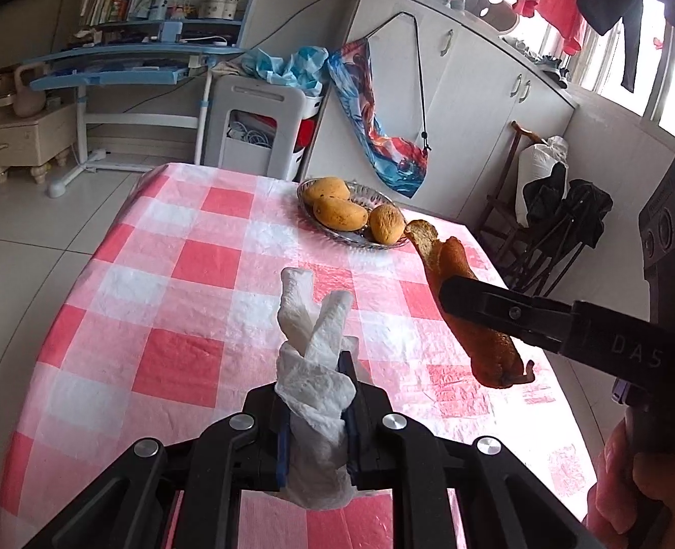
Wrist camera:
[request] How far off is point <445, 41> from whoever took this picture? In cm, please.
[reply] Roughly 90.0 cm from the viewpoint.
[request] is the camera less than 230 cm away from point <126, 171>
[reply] Yes
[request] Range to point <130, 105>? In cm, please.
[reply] 101.5 cm, roughly.
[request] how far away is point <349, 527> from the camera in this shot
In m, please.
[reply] Point <349, 527> sits about 0.136 m away.
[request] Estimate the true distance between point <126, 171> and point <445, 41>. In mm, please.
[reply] About 1426 mm apart.
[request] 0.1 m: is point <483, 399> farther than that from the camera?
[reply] Yes
